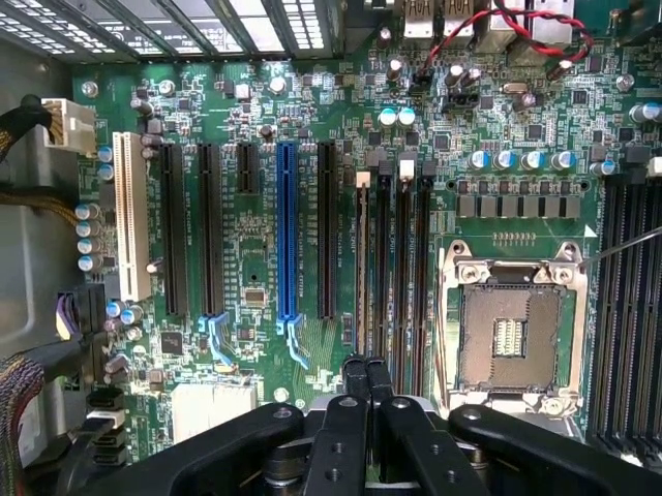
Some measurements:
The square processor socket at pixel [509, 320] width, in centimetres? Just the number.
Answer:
4.8
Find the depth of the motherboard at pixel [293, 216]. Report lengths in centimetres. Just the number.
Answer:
20.5
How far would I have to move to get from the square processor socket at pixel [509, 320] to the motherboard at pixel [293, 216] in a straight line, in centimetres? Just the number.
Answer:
12.4
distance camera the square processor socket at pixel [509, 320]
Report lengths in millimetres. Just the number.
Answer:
211
